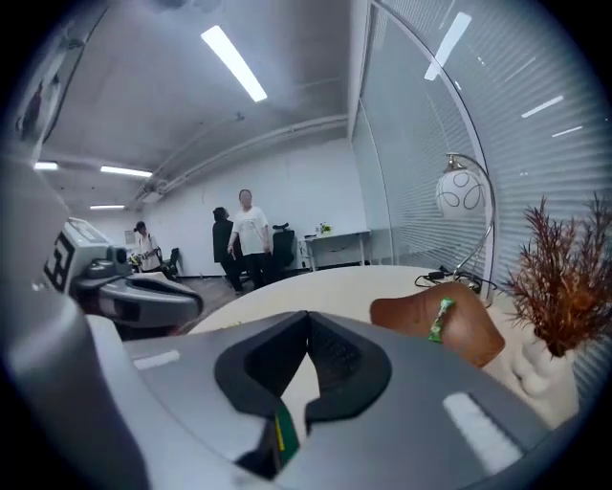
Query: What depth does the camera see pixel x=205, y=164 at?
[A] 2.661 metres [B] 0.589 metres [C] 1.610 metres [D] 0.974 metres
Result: A
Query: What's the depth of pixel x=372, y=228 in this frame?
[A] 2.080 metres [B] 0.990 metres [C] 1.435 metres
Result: A
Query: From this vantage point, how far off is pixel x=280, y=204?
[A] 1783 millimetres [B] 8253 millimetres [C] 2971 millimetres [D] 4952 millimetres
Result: C
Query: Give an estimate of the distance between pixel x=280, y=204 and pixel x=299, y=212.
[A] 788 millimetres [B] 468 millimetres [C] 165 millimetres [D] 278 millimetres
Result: B
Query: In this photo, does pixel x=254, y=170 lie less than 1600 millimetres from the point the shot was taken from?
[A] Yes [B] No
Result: B
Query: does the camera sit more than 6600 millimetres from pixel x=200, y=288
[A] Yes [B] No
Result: B
